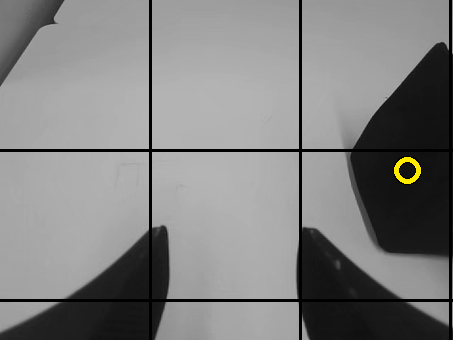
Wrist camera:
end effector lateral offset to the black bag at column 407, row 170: 14.5 cm right
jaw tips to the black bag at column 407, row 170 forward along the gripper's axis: 16.9 cm
